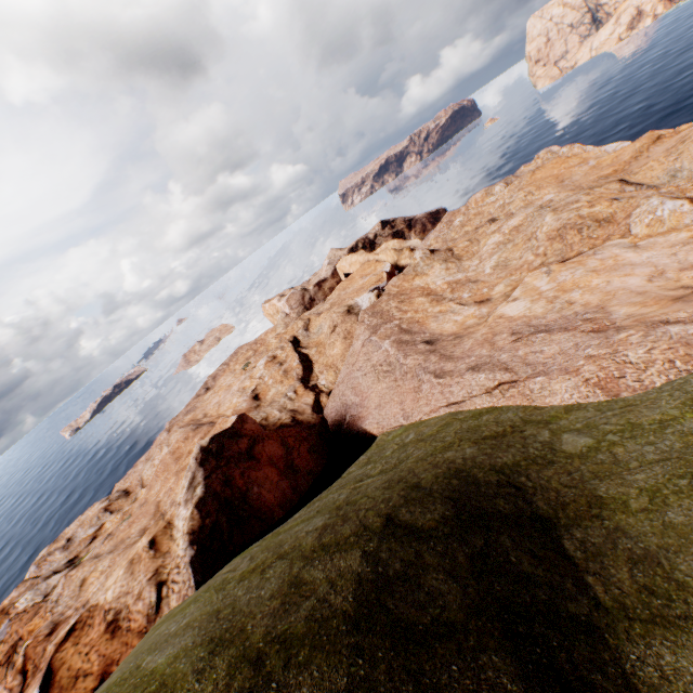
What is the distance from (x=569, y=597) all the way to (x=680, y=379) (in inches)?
463

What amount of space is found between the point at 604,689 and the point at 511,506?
492 cm

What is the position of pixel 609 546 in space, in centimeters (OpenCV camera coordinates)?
(703, 535, 928)

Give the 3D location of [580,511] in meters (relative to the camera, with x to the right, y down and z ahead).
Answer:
(7.21, 5.08, 10.66)

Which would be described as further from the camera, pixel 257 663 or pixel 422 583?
pixel 422 583

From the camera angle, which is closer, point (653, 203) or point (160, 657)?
point (160, 657)

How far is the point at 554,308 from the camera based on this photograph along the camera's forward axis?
73.9 ft

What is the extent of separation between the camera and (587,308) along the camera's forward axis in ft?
67.6

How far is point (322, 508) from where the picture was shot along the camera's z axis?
597 inches

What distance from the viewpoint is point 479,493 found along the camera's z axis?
1206cm

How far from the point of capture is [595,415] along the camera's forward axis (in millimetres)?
15312

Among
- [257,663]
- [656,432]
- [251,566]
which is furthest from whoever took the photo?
[656,432]

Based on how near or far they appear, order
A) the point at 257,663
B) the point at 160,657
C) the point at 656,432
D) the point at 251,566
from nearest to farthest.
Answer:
the point at 257,663
the point at 160,657
the point at 251,566
the point at 656,432

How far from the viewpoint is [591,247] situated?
86.5 ft

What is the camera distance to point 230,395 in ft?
162

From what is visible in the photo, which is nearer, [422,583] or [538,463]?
[422,583]

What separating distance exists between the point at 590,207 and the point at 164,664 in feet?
118

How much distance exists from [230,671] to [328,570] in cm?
304

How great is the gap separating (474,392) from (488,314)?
9.15 metres

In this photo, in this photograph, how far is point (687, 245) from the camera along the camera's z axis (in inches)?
811

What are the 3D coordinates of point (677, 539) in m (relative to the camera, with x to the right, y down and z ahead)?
(8.57, 5.01, 8.98)

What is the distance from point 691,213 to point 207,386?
68.8m

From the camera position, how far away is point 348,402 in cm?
3294
